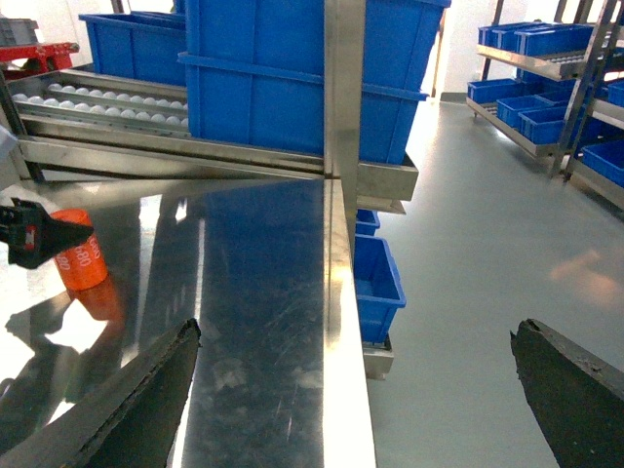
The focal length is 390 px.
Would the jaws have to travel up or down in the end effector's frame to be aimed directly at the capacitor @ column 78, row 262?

down

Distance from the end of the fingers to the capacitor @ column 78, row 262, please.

43.7 cm

